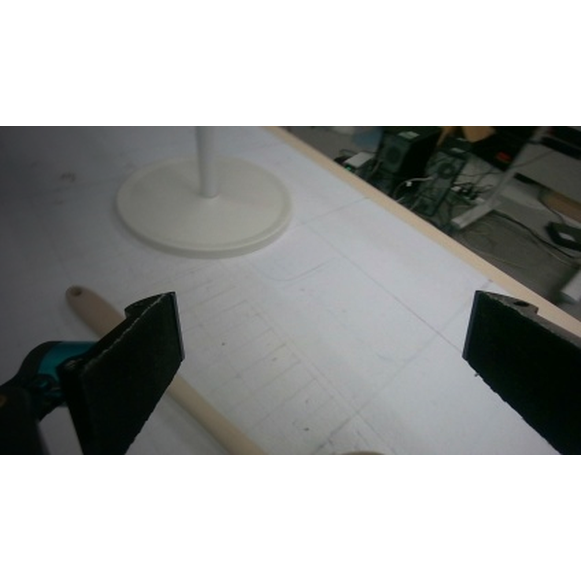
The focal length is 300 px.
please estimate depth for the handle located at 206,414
About 21.0 centimeters.
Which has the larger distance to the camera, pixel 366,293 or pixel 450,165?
Pixel 450,165.
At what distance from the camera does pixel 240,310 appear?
About 27.4 centimeters.
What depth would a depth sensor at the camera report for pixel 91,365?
About 5.3 centimeters.
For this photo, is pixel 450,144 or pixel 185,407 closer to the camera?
Pixel 185,407.
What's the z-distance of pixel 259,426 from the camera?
About 21.0 centimeters.
